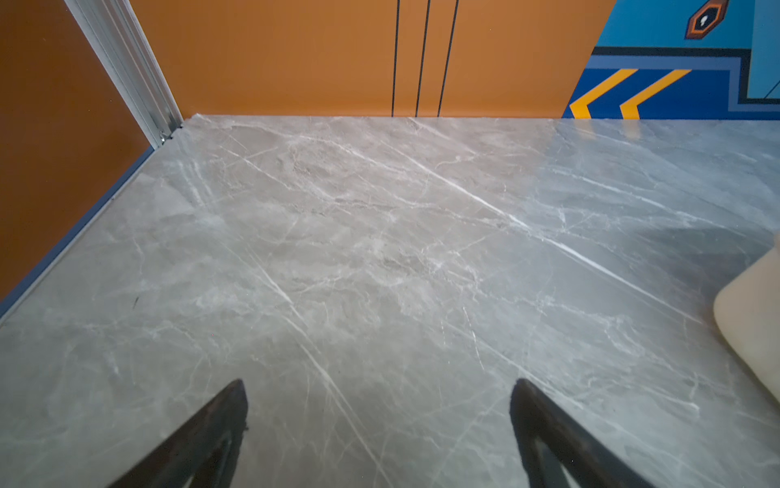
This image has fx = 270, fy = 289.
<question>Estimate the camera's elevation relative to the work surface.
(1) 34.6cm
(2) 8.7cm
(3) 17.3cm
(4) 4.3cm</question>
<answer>(3)</answer>
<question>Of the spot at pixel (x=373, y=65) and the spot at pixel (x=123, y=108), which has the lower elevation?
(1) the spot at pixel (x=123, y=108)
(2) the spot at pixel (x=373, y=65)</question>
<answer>(1)</answer>
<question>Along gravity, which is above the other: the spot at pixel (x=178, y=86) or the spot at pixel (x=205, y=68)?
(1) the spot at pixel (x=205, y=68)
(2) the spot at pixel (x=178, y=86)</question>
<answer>(1)</answer>
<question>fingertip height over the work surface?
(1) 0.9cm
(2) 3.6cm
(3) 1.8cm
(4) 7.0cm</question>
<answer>(4)</answer>
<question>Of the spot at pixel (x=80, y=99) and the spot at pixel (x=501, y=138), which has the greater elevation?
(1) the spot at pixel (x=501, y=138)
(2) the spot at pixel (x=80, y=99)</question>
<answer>(2)</answer>
